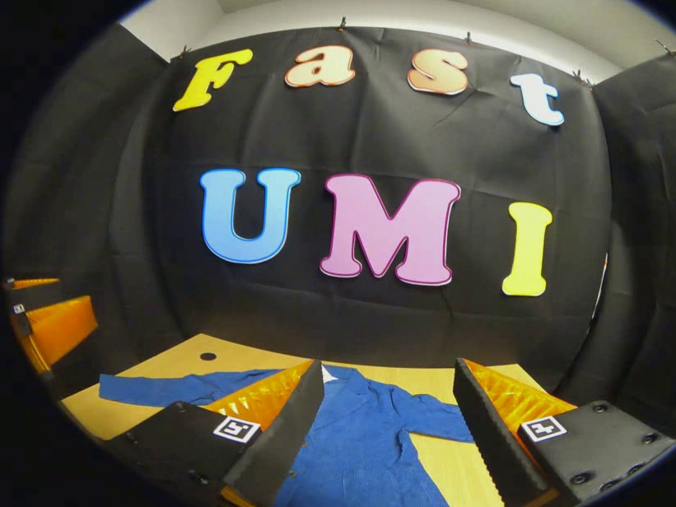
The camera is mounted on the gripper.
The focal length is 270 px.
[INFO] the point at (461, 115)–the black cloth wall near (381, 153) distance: 30 cm
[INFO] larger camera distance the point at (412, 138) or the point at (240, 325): the point at (240, 325)
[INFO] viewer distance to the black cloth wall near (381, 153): 67 cm
